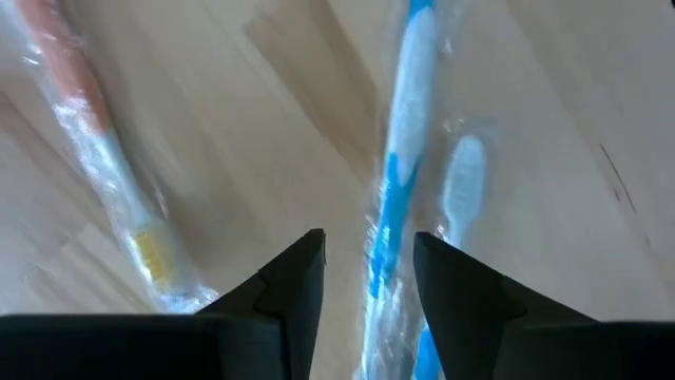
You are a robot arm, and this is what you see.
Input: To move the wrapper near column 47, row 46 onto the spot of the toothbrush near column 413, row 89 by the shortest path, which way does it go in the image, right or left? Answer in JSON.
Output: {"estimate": "right"}
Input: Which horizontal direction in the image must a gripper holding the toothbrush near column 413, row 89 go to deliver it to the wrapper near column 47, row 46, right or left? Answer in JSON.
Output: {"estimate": "left"}
